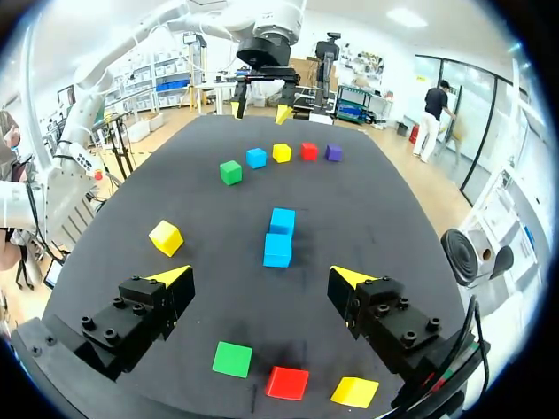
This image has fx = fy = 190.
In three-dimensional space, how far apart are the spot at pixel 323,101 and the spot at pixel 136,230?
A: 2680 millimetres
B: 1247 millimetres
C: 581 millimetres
A
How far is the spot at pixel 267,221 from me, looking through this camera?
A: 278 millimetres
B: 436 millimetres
A
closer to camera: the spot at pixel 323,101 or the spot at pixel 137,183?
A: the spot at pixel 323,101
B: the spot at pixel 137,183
B
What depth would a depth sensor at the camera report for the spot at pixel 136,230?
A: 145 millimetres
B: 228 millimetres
B
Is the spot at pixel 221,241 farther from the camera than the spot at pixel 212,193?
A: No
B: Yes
A
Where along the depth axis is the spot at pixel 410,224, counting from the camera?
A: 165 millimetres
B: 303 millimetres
B
